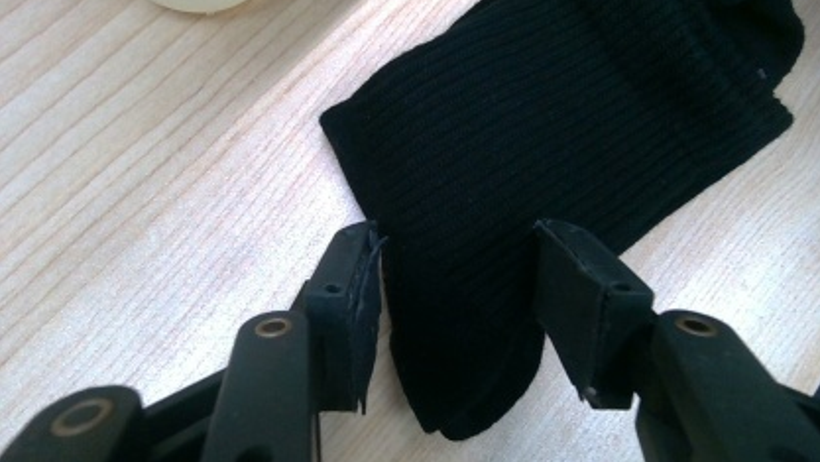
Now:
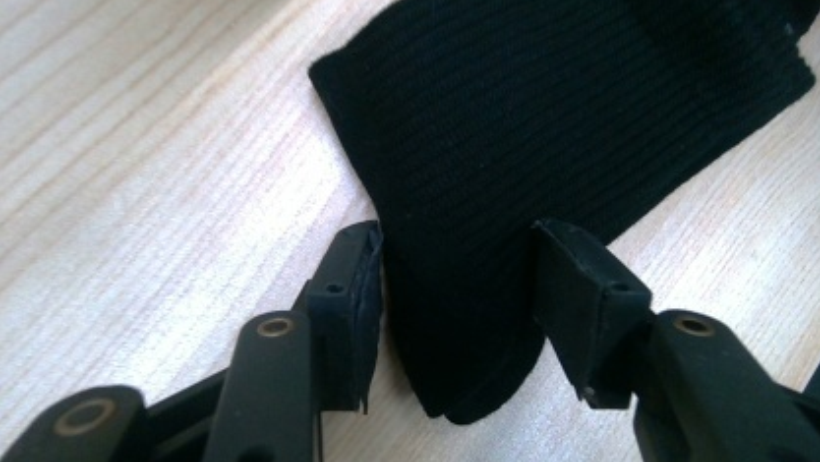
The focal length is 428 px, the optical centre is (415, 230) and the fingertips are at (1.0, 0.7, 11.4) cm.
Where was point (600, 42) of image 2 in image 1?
[586, 87]
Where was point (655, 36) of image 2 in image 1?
[634, 81]
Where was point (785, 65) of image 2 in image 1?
[758, 107]
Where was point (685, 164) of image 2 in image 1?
[668, 198]
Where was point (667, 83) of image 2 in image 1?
[648, 123]
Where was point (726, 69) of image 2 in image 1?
[700, 111]
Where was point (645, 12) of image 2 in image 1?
[624, 61]
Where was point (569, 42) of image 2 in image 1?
[556, 87]
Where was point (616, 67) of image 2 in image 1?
[601, 110]
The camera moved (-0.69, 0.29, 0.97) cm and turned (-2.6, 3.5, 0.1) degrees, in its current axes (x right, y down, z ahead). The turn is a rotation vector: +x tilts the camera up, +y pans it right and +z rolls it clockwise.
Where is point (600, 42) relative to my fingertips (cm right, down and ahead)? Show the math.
Match in image 1: (586, 87)
Lens distortion: small
Without the rotation = (586, 87) rotated by (2.6, -3.5, -0.1) degrees = (559, 68)
Shift in x = 559 − 600 = -41 px
Pixels from centre = 559 − 415 = 144 px
Depth = (focal length × move right − pixels from centre × move ahead) ÷ shift = (428 × (-0.69) − 144 × 0.97) ÷ (-41) = (-295.32 − 139.68) ÷ (-41) = -435 ÷ (-41) = 10.6 cm
Right of the camera = (x − centre x) × depth ÷ focal length = (600 − 415) × 10.6 ÷ 428 = 4.6 cm
Down from the camera = (y − centre y) × depth ÷ focal length = (42 − 230) × 10.6 ÷ 428 = -4.7 cm
Offset = (right, down, depth) − fingertips = (4.6, -4.7, 10.6) − (1.0, 0.7, 11.4) = (3.6, -5.4, -0.8) cm
Is that point where the fingertips would close? no
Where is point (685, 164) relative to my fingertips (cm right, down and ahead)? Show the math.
Match in image 1: (668, 198)
Lens distortion: small
Without the rotation = (668, 198) rotated by (2.6, -3.5, -0.1) degrees = (635, 179)
Shift in x = 635 − 685 = -50 px
Pixels from centre = 635 − 415 = 220 px
Depth = (focal length × move right − pixels from centre × move ahead) ÷ shift = (428 × (-0.69) − 220 × 0.97) ÷ (-50) = (-295.32 − 213.4) ÷ (-50) = -508.72 ÷ (-50) = 10.2 cm
Right of the camera = (x − centre x) × depth ÷ focal length = (685 − 415) × 10.2 ÷ 428 = 6.4 cm
Down from the camera = (y − centre y) × depth ÷ focal length = (164 − 230) × 10.2 ÷ 428 = -1.6 cm
Offset = (right, down, depth) − fingertips = (6.4, -1.6, 10.2) − (1.0, 0.7, 11.4) = (5.4, -2.3, -1.2) cm
Is that point where the fingertips would close? no
